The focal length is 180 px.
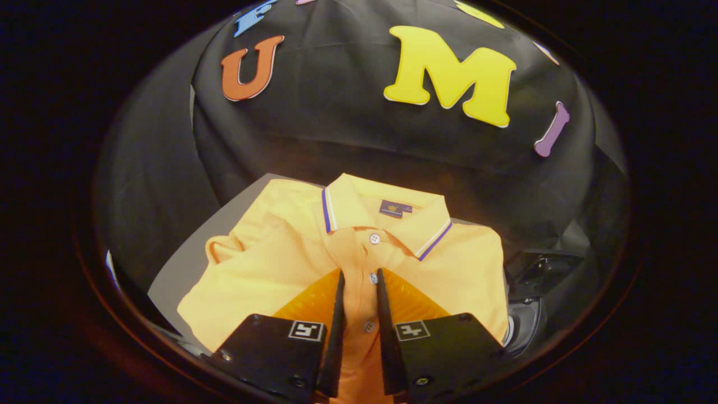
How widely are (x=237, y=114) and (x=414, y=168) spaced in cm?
69.0

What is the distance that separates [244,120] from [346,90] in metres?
0.411

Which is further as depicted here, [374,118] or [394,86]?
[374,118]

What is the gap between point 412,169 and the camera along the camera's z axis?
1.766ft

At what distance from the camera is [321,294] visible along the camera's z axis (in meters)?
0.102

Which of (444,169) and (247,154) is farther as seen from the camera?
(247,154)

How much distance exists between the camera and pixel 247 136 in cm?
53.1

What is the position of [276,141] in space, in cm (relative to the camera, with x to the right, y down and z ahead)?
(-30.0, -24.9, 53.2)

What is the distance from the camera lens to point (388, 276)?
128mm

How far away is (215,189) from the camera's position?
697 millimetres

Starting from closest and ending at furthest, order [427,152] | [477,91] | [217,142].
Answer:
[477,91], [427,152], [217,142]

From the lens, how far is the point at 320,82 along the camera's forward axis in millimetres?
373

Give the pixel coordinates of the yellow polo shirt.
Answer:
[280, 252]

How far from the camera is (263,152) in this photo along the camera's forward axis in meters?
0.576

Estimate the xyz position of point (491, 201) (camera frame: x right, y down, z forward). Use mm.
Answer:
(493, -15, 575)

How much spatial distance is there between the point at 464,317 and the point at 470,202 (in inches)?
25.18

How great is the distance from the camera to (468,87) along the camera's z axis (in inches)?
11.72

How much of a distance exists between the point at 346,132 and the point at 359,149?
2.84 inches
